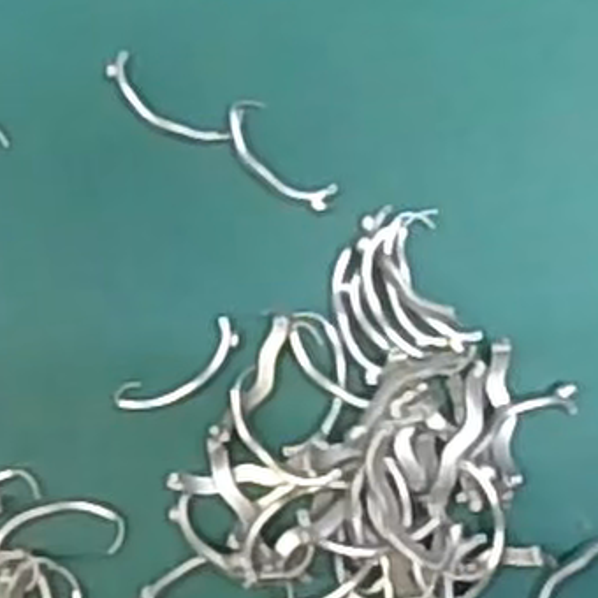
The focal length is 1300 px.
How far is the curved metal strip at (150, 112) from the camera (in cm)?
31.0
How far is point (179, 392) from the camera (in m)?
0.300
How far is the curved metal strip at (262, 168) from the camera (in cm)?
30.6
